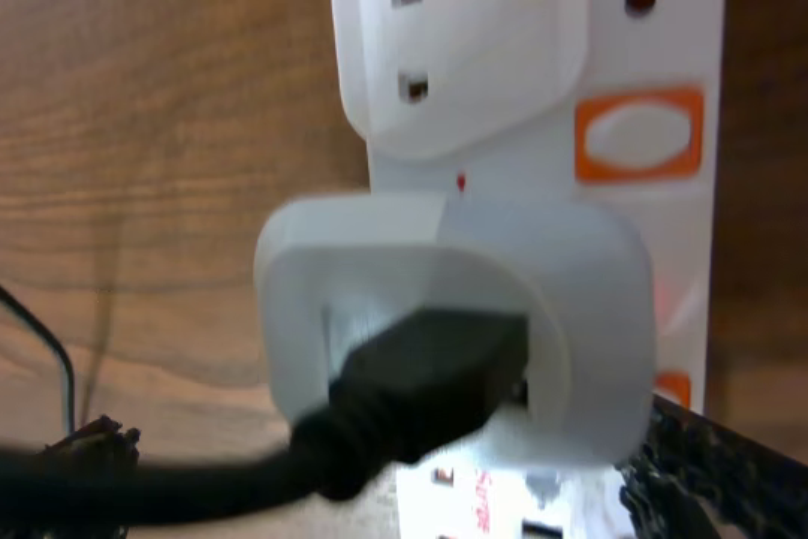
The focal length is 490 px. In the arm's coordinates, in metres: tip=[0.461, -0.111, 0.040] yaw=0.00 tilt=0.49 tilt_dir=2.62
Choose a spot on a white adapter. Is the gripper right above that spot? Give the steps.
White adapter: pixel (368, 256)
Going straight down, the gripper lands at: (425, 356)
Error right in the image ~ 0.008 m (measured in the arm's xy plane; from this camera angle, the point appears left of the landing spot)
Error up in the image ~ 0.040 m
Image right, in the arm's axes = (cos(yaw), sin(yaw)) = (cos(0.00), sin(0.00)) = (1.000, 0.000)
Image up, in the arm's axes = (-sin(yaw), cos(yaw)) = (0.000, 1.000)
Move = error right * image right + error up * image up = 0.008 * (1.000, 0.000) + 0.040 * (0.000, 1.000) = (0.008, 0.040) m
New position = tip + move = (0.461, -0.111) + (0.008, 0.040) = (0.469, -0.071) m
Length of the move = sqrt(0.008**2 + 0.040**2) = 0.041 m
Lined up (within 0.02 m)? 0.041 >= 0.02, so no
